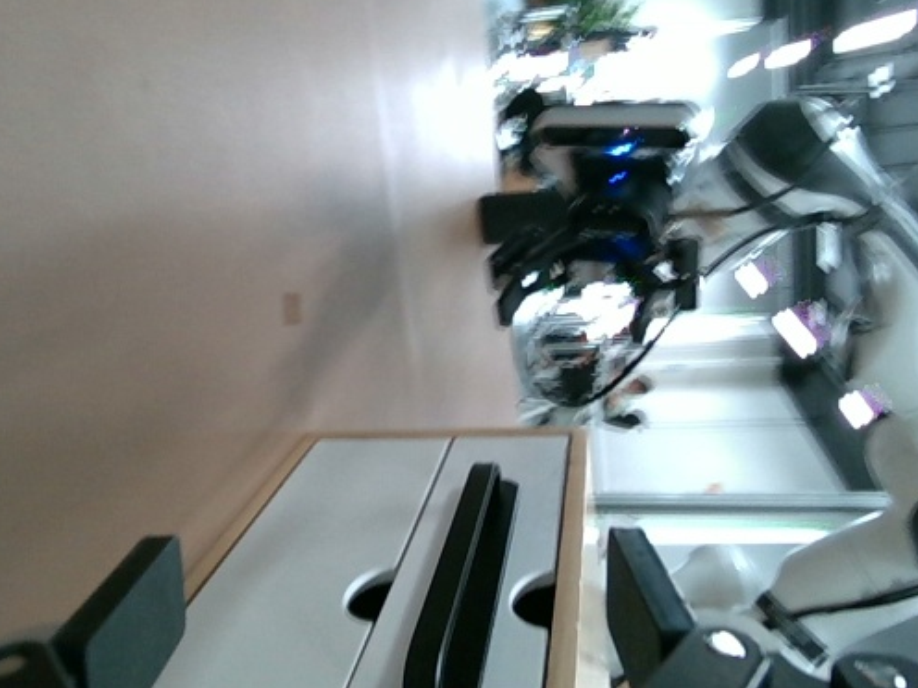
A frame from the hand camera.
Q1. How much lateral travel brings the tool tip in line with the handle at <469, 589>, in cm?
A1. Right by 2 centimeters.

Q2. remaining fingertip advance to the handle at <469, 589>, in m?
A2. 0.17 meters.

